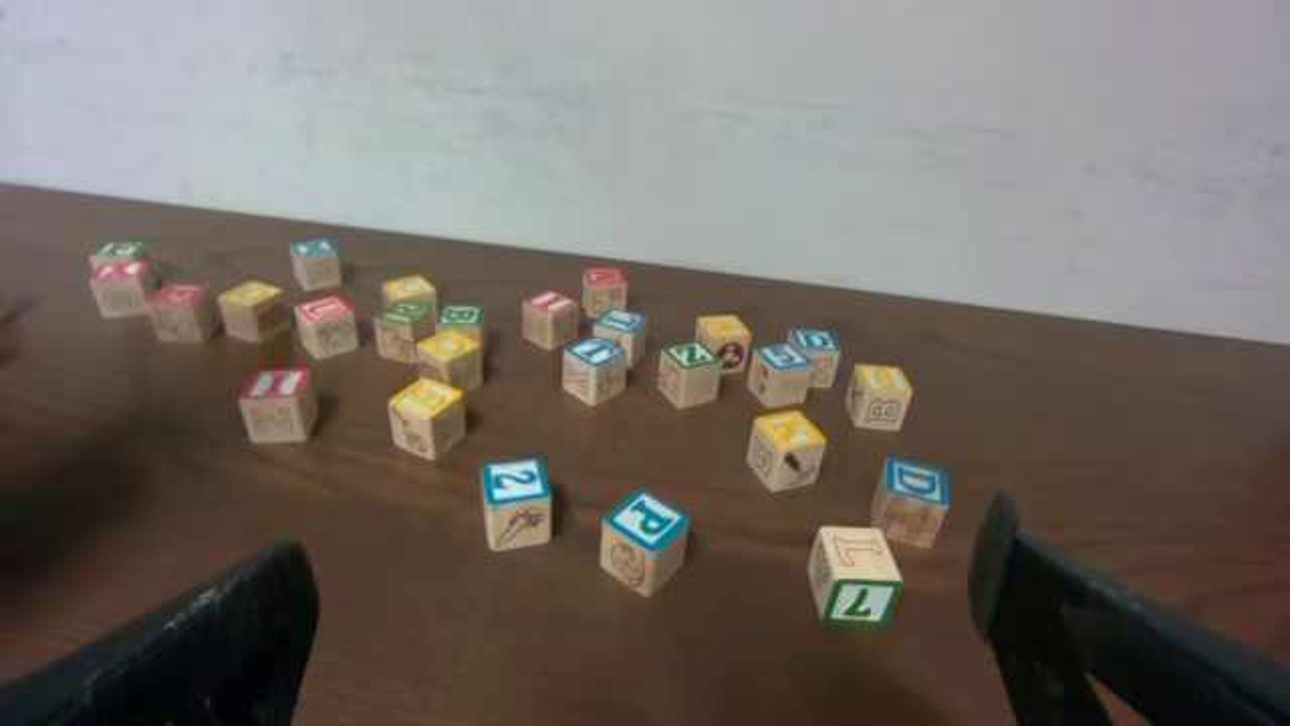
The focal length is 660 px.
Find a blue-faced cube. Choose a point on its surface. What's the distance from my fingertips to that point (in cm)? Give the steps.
Where the fingertips would meet: at (637, 600), depth ≈ 9.5 cm
Blue-faced cube: at (912, 493), depth ≈ 32.6 cm
Ahead = object depth - fingertip depth = 32.6 - 9.5 = 23.1 cm
Right of the fingertips ≈ 13.7 cm
Down from the fingertips ≈ 3.2 cm
Distance = sqrt(ahead^2 + right^2 + down^2) = sqrt(23.1^2 + 13.7^2 + 3.2^2) = 27.0 cm
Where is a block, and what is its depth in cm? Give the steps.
Pixel: (648, 525)
Edge pixels: (606, 516), (680, 565)
Apparent size = sqrt((680 - 606)^2 + (565 - 516)^2) = 89 px
Actual size ≈ 4.2 cm
Depth = focal length * actual size / apparent size = 660 * 4.2 / 89 = 31.1 cm
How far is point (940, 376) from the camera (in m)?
0.489
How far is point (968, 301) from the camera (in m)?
0.599
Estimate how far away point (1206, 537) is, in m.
0.360
